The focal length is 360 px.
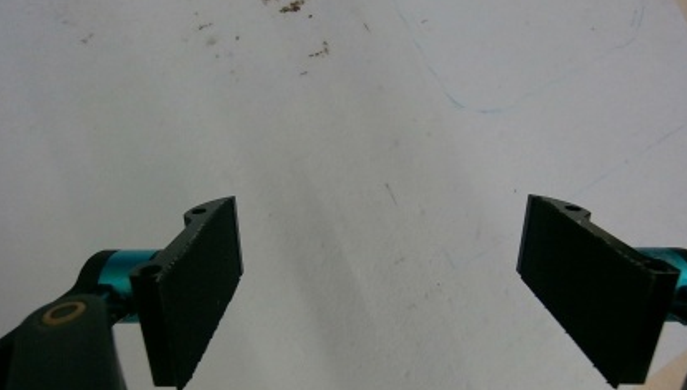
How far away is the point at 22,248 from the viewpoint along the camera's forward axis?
18.5 centimetres

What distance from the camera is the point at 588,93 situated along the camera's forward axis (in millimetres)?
249

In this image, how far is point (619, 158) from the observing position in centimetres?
24.7

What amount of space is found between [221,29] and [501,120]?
186mm

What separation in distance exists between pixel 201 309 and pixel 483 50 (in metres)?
0.239

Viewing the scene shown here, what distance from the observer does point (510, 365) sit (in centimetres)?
21.9

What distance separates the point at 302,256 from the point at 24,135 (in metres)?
0.164

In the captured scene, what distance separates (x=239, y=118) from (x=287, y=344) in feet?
0.432

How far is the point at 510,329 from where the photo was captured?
0.221 metres

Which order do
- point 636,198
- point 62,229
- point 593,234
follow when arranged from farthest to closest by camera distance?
point 636,198
point 62,229
point 593,234

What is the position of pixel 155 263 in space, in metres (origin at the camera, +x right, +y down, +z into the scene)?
(-0.034, 0.012, 0.065)

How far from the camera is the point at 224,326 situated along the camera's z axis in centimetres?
19.6

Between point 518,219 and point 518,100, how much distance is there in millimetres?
80

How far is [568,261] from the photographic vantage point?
83mm

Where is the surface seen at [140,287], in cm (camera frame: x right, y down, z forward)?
(-3.4, 1.6, 6.0)

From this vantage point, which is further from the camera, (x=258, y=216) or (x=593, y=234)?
(x=258, y=216)

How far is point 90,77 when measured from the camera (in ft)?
0.657

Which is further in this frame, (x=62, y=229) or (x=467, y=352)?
(x=467, y=352)

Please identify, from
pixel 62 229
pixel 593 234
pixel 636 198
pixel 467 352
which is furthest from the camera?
pixel 636 198

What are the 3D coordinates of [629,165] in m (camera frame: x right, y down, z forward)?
(0.198, -0.021, 0.248)

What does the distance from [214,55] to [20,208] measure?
13.2 centimetres

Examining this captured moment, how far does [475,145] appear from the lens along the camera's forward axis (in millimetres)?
232

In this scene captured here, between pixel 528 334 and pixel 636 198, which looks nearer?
pixel 528 334
